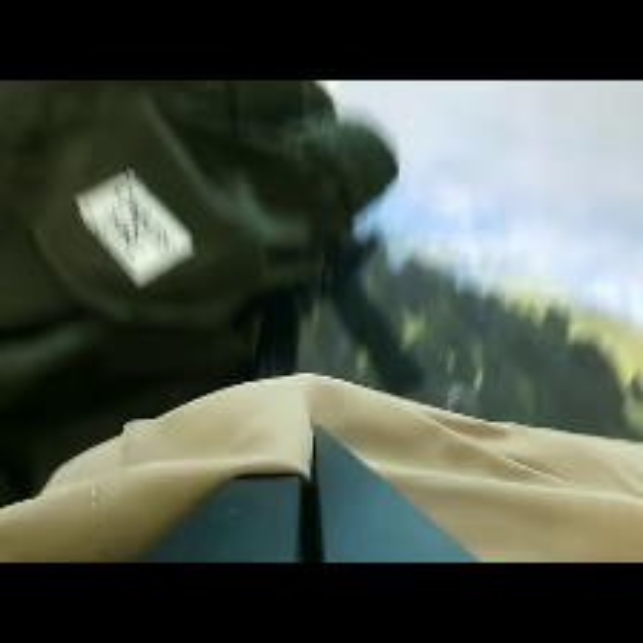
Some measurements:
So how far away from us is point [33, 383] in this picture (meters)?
approx. 0.310 m
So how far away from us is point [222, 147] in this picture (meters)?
approx. 0.362 m
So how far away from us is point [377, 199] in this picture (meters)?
approx. 0.413 m
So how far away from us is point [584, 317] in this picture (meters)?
approx. 0.460 m
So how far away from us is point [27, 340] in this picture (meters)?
approx. 0.311 m
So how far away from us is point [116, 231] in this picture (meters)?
approx. 0.325 m
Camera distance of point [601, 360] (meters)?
approx. 0.445 m
